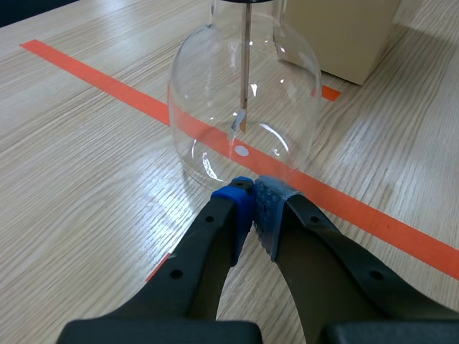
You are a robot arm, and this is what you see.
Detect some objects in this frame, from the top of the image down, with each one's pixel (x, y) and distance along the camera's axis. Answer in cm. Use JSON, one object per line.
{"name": "beige box", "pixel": [348, 39], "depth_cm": 25.2}
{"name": "clear glass jar", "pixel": [285, 86], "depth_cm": 14.7}
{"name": "red tape strip", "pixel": [328, 93], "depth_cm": 26.9}
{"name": "red tape strip", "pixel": [431, 251], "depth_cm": 17.0}

